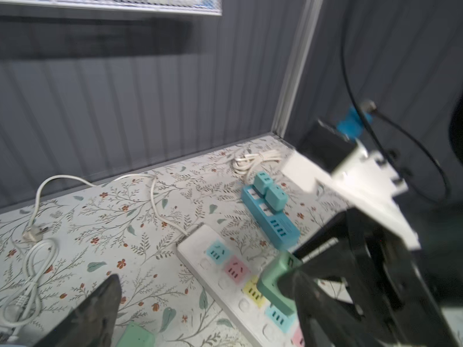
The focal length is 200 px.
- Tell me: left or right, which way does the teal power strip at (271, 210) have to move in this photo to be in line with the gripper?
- Left.
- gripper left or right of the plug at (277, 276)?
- Left.
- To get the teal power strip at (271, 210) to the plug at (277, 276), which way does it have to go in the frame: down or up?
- Down.
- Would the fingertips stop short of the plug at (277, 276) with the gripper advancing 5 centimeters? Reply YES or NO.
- YES.
